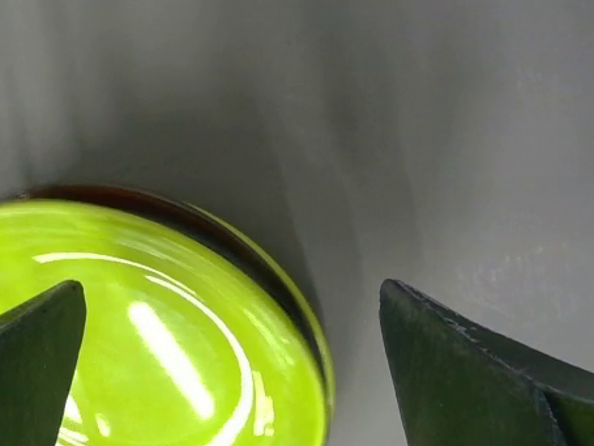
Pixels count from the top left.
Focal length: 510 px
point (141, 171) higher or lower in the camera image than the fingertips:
higher
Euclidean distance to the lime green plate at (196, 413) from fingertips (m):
0.07
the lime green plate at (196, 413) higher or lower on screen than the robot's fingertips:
lower
